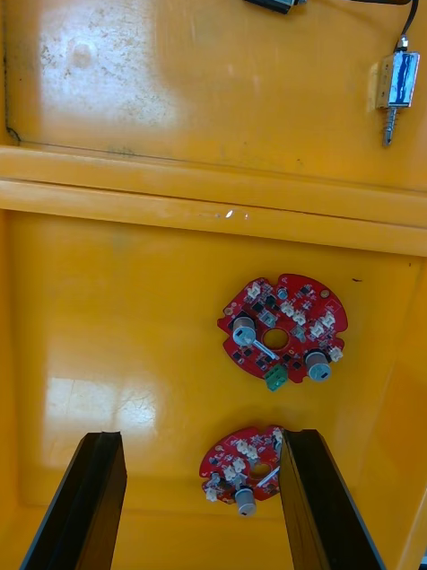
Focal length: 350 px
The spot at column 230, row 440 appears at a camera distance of 28.7 centimeters.
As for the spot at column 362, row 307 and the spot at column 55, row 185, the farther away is the spot at column 362, row 307.
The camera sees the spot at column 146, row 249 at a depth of 24.9 centimeters.
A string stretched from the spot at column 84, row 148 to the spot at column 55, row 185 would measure 6.7 centimeters.
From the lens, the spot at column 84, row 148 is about 22.8 centimeters away.
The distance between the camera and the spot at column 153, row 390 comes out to 28.6 centimeters.
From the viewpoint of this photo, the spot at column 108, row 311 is 26.3 centimeters away.
